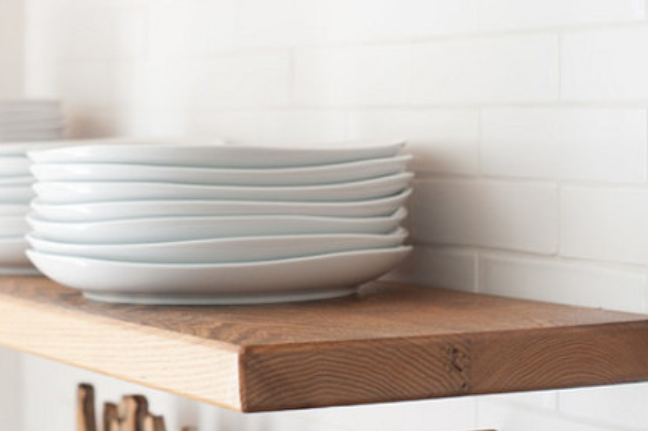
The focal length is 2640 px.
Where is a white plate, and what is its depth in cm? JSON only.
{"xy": [220, 277], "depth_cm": 196.3}
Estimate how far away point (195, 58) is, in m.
2.638
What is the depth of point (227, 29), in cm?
256.2
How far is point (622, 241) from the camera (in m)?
1.937
